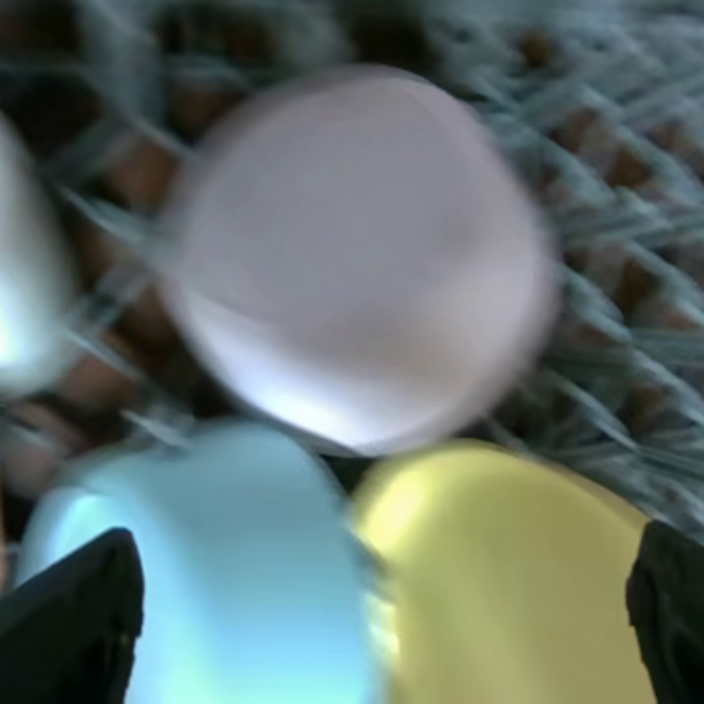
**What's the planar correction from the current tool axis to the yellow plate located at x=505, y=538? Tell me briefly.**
Shift 4.0 centimeters right and 6.6 centimeters down.

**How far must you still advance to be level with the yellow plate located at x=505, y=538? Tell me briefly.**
8.5 centimeters along the approach axis.

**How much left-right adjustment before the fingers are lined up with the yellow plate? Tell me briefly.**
I'd say 4.0 centimeters right.

